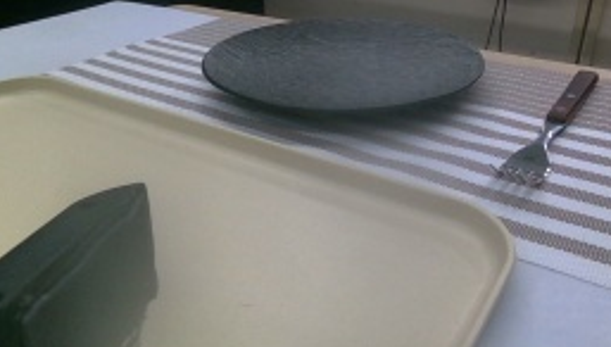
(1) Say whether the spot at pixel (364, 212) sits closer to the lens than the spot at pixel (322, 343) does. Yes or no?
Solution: No.
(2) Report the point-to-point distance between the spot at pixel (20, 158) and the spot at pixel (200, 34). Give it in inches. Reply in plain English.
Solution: Just about 10.5 in.
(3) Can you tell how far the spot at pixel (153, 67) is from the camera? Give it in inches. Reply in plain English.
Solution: That's 17.7 in.
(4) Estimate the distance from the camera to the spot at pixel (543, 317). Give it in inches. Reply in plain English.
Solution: Close to 7.2 in.
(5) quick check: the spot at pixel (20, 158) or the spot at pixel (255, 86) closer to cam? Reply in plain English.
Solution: That's the spot at pixel (20, 158).
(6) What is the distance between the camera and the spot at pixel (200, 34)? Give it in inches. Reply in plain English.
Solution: The depth is 21.0 in.
